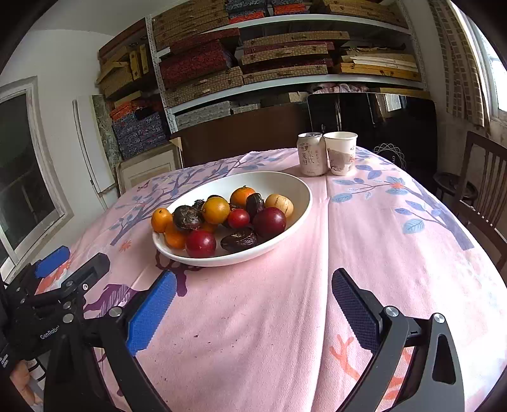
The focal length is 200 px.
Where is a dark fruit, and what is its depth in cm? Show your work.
Pixel: (270, 222)
Edge pixels: (255, 230), (284, 214)
Apparent size = √((284 − 255)² + (230 − 214)²) = 33 px
True size ≈ 4.0 cm
Depth = focal length × true size / apparent size = 200 × 4.0 / 33 = 24.2 cm
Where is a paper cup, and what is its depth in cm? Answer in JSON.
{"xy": [340, 143], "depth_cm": 33.7}
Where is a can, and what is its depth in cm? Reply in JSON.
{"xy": [312, 152], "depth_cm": 38.0}
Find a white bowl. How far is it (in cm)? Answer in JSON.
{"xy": [266, 183], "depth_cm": 37.9}
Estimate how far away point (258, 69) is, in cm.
96.9
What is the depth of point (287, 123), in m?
1.09
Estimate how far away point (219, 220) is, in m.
0.25
